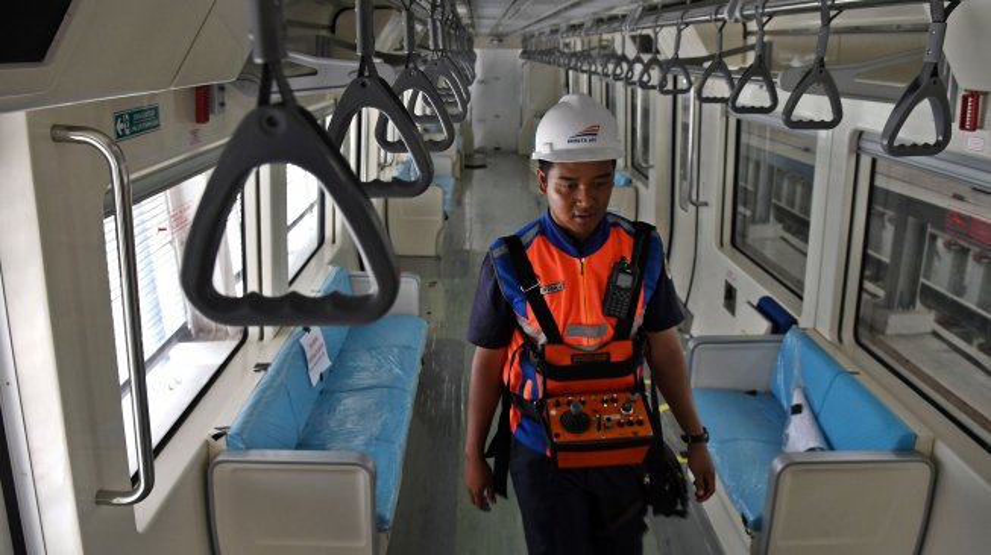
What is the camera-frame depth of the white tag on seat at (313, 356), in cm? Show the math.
Edge pixels: (305, 327), (319, 382)
True size parallel to the image plane ≈ 32.0 cm
Apparent size = √((319 - 305)² + (382 - 327)²) = 57 px
Focal length ≈ 830 px
Distance = focal length × true size / apparent size = 830 × 32.0 / 57 = 466.0 cm
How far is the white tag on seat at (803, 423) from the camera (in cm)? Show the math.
Edge pixels: (799, 386), (799, 452)
True size parallel to the image plane ≈ 33.4 cm
Apparent size = 452 - 386 = 66 px
Distance = focal length × true size / apparent size = 830 × 33.4 / 66 = 420.0 cm
